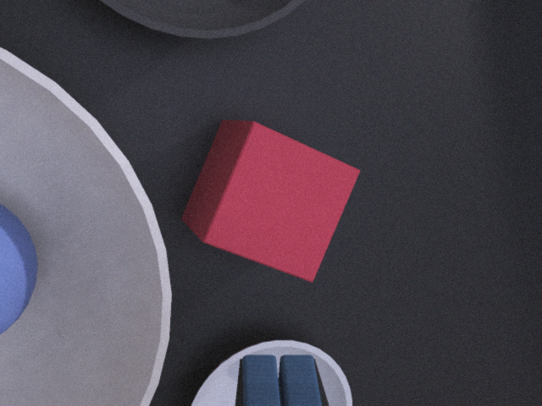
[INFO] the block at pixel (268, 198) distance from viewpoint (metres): 0.203
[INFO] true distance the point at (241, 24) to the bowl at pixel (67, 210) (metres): 0.100
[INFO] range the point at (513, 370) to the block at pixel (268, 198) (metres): 0.210
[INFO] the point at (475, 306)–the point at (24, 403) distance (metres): 0.233
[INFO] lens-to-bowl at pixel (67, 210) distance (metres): 0.211
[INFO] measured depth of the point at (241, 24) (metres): 0.205
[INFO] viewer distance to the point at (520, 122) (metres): 0.295
